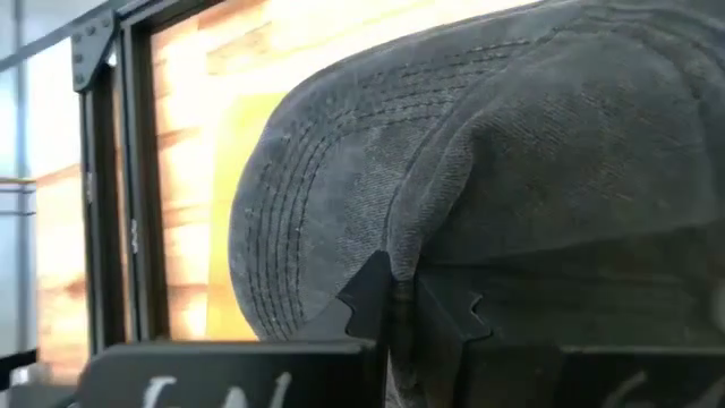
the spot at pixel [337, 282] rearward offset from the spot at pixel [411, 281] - 3.2cm.
